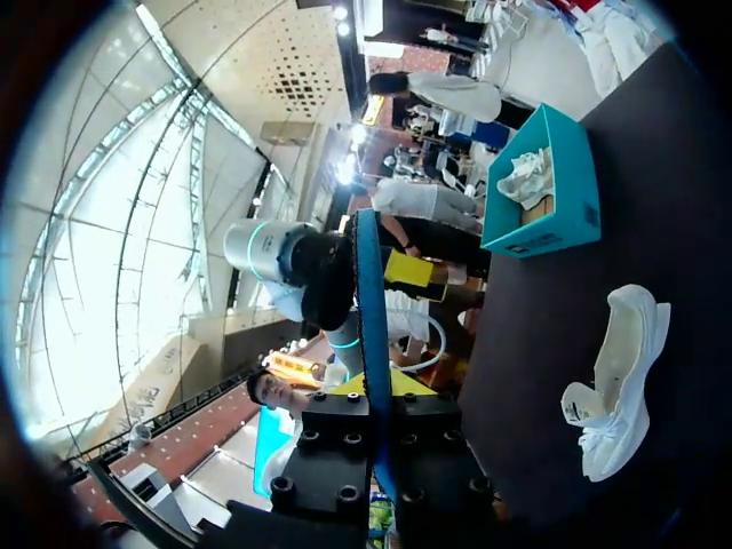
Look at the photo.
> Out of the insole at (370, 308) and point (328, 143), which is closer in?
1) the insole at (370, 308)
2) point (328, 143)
1)
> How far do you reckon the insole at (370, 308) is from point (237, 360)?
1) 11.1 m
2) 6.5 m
2)
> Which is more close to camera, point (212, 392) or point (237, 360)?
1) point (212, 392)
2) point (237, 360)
1)
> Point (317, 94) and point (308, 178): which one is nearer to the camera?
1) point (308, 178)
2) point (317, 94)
2)
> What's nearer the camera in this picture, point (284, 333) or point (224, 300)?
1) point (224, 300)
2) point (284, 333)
1)
